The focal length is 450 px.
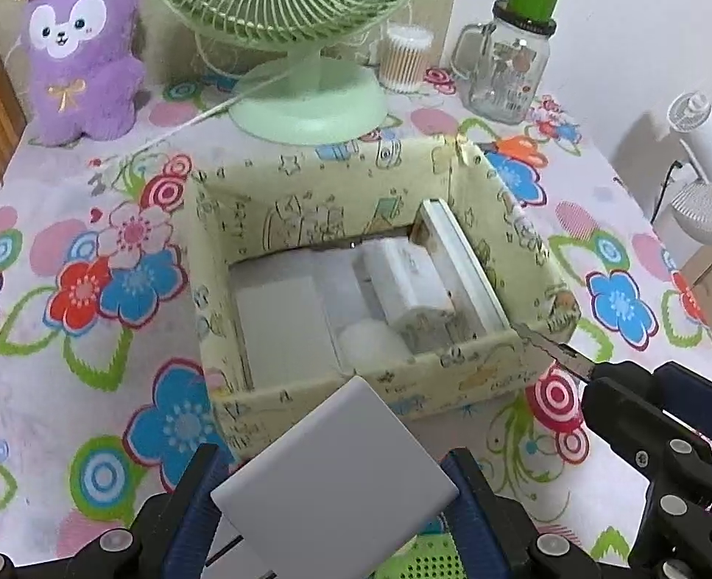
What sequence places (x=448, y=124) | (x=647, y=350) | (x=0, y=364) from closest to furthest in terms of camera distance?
(x=0, y=364), (x=647, y=350), (x=448, y=124)

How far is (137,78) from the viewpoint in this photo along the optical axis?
39.8 cm

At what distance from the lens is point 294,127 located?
16.80 inches

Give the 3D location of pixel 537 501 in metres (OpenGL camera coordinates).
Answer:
(0.122, -0.136, -0.258)

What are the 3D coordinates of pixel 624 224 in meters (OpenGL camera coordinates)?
(0.293, 0.078, -0.429)

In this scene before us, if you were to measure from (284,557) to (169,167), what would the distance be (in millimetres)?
395

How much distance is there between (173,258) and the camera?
0.336 m

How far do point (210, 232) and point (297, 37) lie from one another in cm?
18.8

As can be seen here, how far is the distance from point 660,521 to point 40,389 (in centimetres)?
34.8

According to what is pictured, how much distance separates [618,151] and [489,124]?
48.9 centimetres

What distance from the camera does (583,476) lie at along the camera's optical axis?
0.270 meters

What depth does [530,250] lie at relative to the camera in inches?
10.06

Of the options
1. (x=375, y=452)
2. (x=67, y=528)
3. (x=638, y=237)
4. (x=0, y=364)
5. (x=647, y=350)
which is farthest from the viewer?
(x=638, y=237)

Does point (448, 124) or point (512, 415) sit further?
point (448, 124)

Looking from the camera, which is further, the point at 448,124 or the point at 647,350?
the point at 448,124

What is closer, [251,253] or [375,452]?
[375,452]

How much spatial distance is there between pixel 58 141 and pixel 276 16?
0.966 feet

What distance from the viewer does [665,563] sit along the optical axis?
0.199 feet

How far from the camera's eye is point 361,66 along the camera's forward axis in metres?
0.542

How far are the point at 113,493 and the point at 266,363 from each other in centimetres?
13.2

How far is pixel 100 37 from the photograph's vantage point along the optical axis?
34.2cm

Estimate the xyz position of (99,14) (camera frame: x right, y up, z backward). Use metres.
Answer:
(-0.242, 0.278, -0.330)

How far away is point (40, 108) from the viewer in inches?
14.45
